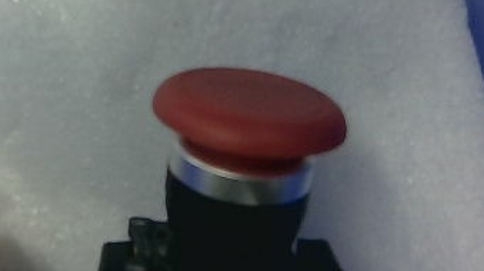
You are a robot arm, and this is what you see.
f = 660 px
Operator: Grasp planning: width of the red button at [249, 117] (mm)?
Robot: 39 mm.
